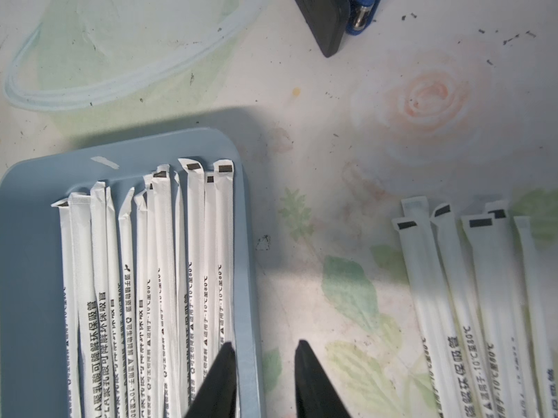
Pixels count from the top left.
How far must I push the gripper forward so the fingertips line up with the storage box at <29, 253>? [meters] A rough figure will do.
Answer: Roughly 0.09 meters
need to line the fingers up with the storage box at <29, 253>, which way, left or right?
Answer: Left
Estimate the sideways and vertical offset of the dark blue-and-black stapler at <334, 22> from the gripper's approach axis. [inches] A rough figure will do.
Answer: Right by 2 inches, up by 5 inches
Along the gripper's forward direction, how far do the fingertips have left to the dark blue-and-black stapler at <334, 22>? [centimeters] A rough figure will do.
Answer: Roughly 11 centimeters
